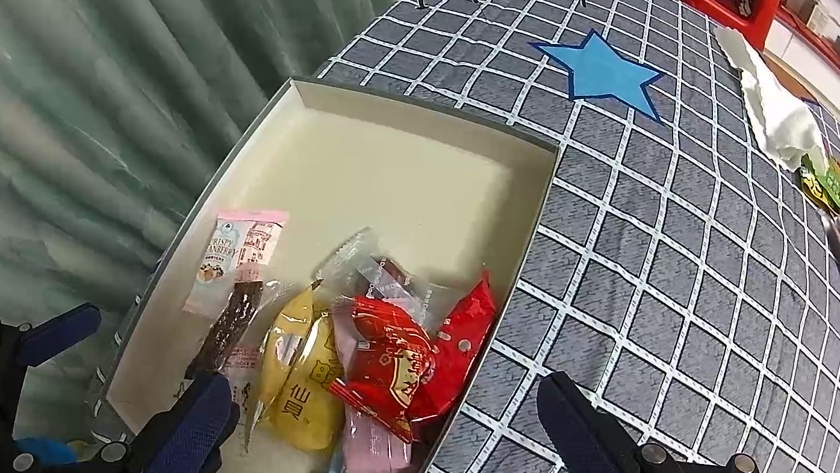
Prompt: If you scanned the image starting at its right edge, which would you reach last, the red snack packet @ column 463, row 332 or the yellow packet @ column 306, row 416?
Response: the yellow packet

Prompt: Suppose a tracker confused the two and placed the yellow packet @ column 306, row 416 at the red snack packet @ column 463, row 332's location. In the image, is its error toward the right or left?
Response: right

